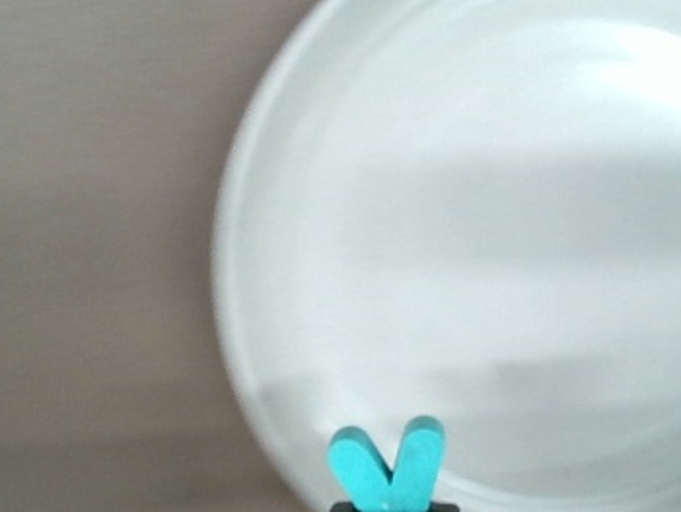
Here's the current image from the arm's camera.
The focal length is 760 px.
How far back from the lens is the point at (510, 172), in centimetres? Its depth is about 20.4 cm.
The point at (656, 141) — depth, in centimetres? Approximately 19.9 cm.
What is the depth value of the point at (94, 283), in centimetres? Approximately 22.5 cm.
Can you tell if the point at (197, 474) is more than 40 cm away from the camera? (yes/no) no
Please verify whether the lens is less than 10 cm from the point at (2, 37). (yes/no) no
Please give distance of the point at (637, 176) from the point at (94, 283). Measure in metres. Roughly 0.156 m.
